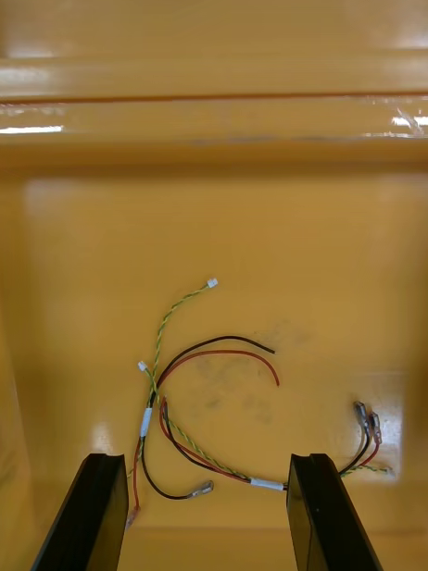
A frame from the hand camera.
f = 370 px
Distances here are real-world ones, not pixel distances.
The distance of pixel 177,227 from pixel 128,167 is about four centimetres.
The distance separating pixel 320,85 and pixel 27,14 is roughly sixteen centimetres.
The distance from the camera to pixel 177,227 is twenty-two centimetres.
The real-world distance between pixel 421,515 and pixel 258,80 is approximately thirty-one centimetres.
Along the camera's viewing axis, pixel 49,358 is twenty-four centimetres out.
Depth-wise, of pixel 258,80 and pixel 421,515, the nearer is pixel 258,80.
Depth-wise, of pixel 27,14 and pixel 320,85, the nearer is pixel 320,85.
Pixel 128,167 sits twenty-one centimetres from the camera.
